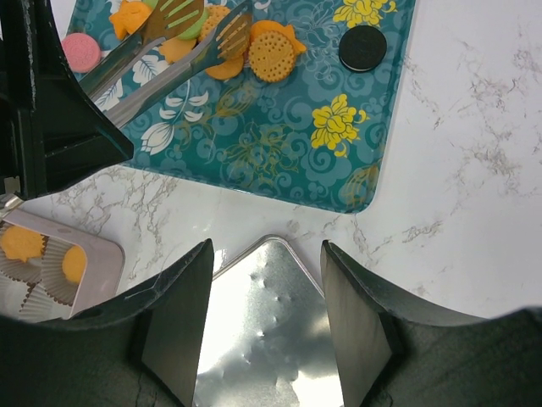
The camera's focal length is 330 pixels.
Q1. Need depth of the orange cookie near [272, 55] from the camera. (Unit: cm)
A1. 33.0 centimeters.

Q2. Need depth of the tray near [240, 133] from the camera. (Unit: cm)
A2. 34.8 centimeters.

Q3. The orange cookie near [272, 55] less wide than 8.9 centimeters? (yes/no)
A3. Yes.

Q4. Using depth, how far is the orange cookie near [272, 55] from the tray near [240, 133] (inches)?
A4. 3.3 inches.

